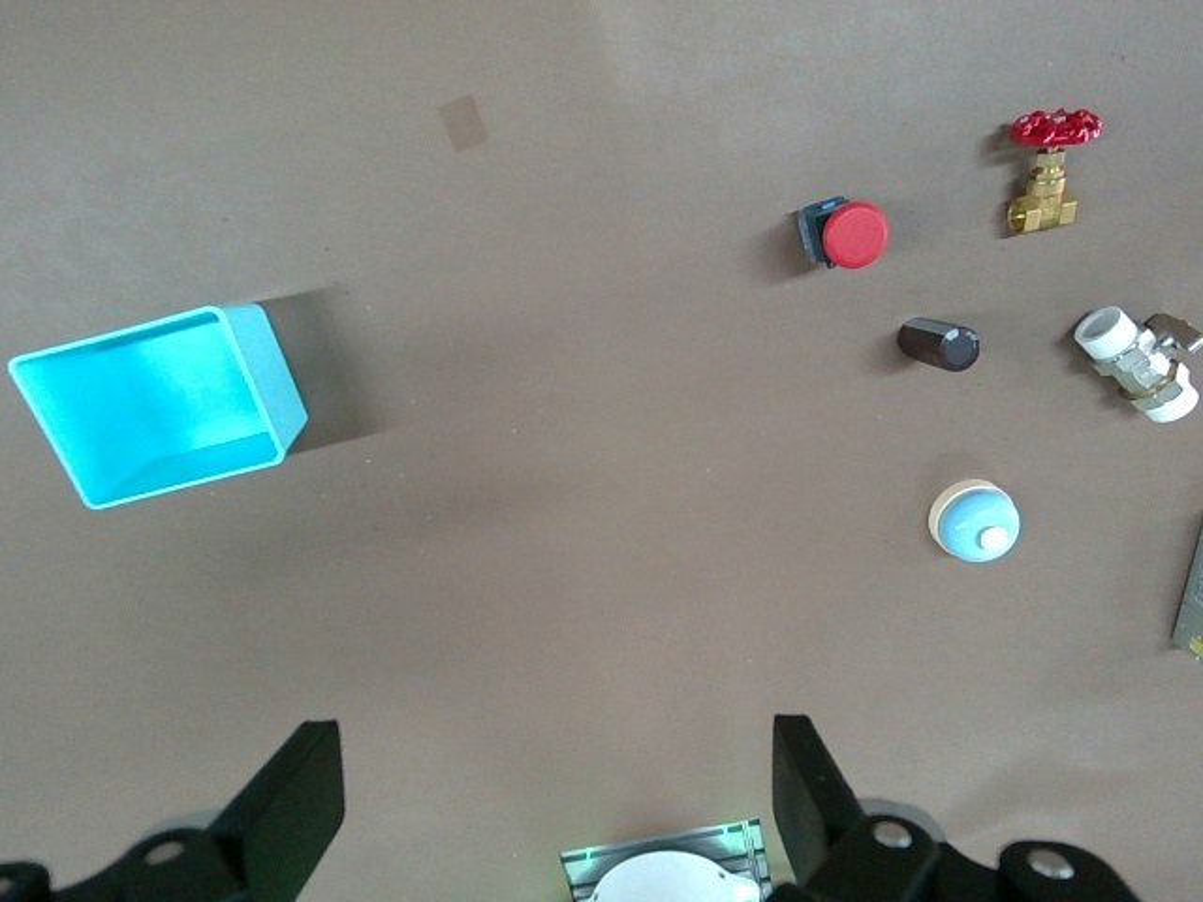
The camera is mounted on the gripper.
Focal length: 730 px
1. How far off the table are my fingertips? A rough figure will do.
approx. 392 millimeters
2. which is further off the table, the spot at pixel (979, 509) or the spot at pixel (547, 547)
the spot at pixel (979, 509)
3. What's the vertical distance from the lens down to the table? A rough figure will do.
approx. 525 millimeters
